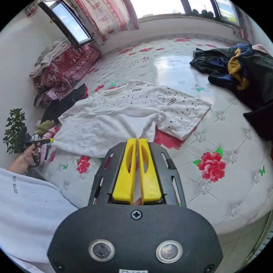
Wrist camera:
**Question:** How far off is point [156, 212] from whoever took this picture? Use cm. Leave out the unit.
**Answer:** 4.3

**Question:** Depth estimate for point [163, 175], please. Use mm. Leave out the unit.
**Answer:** 71

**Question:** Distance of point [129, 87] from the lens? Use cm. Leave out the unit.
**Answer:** 45.2

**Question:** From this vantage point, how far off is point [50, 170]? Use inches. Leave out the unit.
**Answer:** 14.8

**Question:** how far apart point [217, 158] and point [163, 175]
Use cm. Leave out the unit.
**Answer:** 21.7

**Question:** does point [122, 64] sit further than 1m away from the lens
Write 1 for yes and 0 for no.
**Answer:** 0

